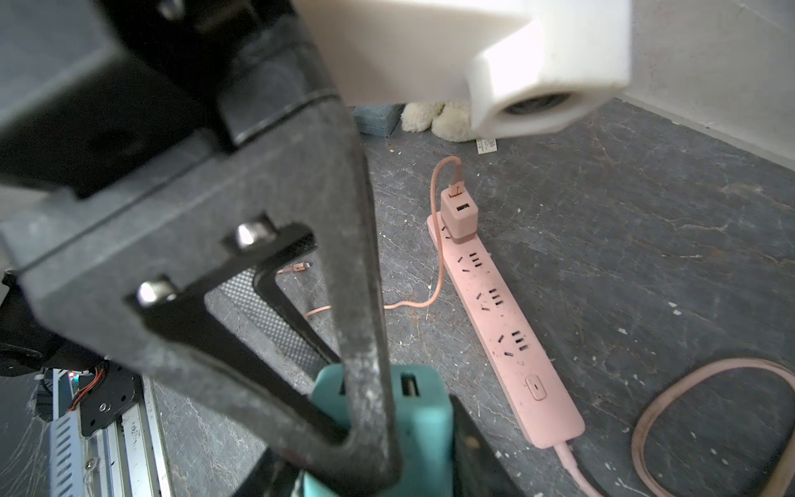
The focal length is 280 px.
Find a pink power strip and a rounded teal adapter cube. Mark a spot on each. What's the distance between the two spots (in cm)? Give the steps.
Pink power strip: at (542, 404), depth ≈ 23.2 cm
Rounded teal adapter cube: at (423, 408), depth ≈ 7.1 cm
Offset across the image ≈ 14.8 cm
Depth offset = 23.2 - 7.1 = 16.1 cm
Total distance = √(offset across the image² + depth offset²) = √(14.8² + 16.1²) = 21.9 cm
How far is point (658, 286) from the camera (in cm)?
27.7
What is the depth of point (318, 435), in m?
0.062
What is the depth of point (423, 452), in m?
0.069
